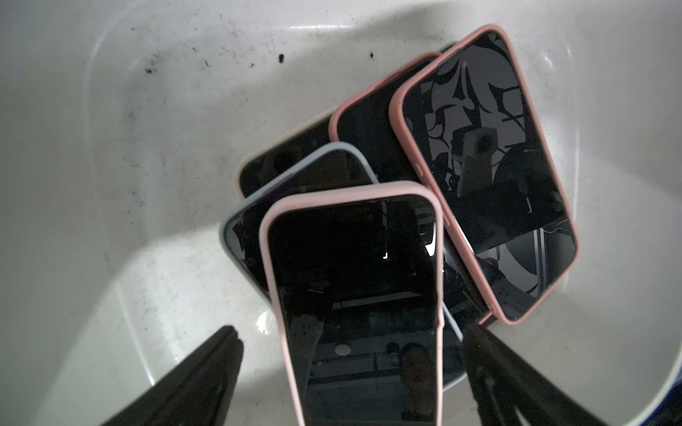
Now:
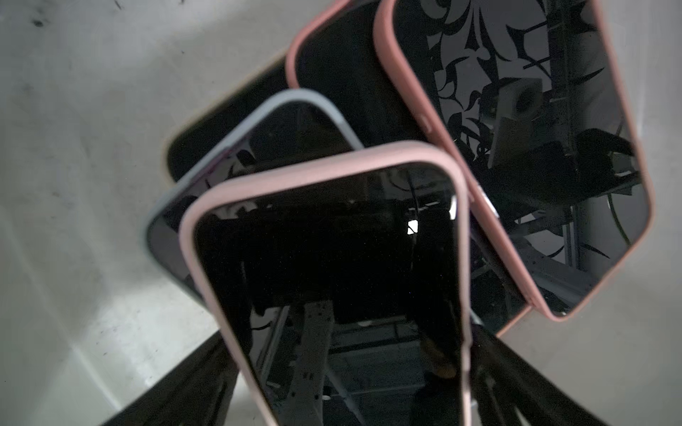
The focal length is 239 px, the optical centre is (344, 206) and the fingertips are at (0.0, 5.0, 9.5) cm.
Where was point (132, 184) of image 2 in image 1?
[192, 191]
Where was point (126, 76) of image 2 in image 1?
[203, 112]
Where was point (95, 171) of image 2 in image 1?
[166, 179]
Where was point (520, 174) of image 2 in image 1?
[481, 204]
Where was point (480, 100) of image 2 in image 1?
[452, 141]
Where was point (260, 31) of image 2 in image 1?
[303, 90]
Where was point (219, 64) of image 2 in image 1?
[271, 109]
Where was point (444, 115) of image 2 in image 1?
[432, 153]
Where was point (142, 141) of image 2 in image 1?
[206, 160]
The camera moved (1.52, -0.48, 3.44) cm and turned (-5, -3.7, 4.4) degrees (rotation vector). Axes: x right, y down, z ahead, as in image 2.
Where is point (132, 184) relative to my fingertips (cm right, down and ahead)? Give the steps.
Same point in image 1: (192, 191)
Lens distortion: small
Without the rotation = (192, 191) rotated by (5, 3.7, -4.4) degrees = (210, 182)
Parallax in x = 210 - 132 = 78 px
Pixels from centre = 210 - 344 = -134 px
Depth = (focal length * move right - pixels from centre * move ahead) / parallax = (239 * 1.52 - (-134) * 3.44) / 78 = (363.28 - (-460.96)) / 78 = 824.24 / 78 = 10.6 cm
Right of the camera = (x - centre x) * depth / focal length = (132 - 344) * 10.6 / 239 = -9.4 cm
Down from the camera = (y - centre y) * depth / focal length = (184 - 206) * 10.6 / 239 = -1.0 cm
Offset = (right, down, depth) - fingertips = (-9.4, -1.0, 10.6) - (0.0, 5.0, 9.5) = (-9.4, -6.0, 1.1) cm
Between the fingers? no
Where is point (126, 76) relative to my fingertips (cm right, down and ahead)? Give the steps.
Same point in image 1: (203, 112)
Lens distortion: small
Without the rotation = (203, 112) rotated by (5, 3.7, -4.4) degrees = (211, 102)
Parallax in x = 211 - 126 = 85 px
Pixels from centre = 211 - 344 = -133 px
Depth = (focal length * move right - pixels from centre * move ahead) / parallax = (239 * 1.52 - (-133) * 3.44) / 85 = (363.28 - (-457.52)) / 85 = 820.8 / 85 = 9.7 cm
Right of the camera ≈ -8.9 cm
Down from the camera ≈ -5.0 cm
Offset = (right, down, depth) - fingertips = (-8.9, -5.0, 9.7) - (0.0, 5.0, 9.5) = (-8.9, -10.0, 0.2) cm
Between the fingers? no
